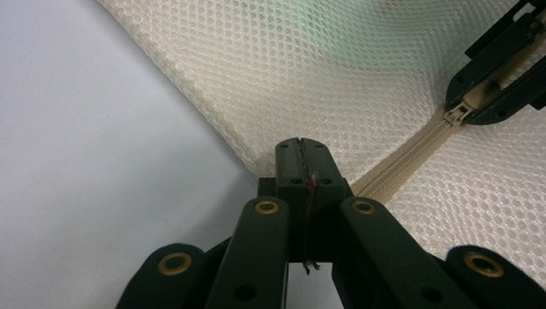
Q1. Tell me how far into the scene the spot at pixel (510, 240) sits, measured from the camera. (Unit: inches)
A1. 4.3 in from the camera.

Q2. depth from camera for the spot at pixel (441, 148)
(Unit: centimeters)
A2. Somewhere near 11.9 cm.

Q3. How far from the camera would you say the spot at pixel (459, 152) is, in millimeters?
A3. Looks like 124 mm.

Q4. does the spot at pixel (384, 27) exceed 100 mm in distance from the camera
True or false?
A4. True.

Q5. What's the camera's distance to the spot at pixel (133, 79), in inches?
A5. It's 4.9 in away.

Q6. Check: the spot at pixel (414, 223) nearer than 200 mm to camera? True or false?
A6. True.

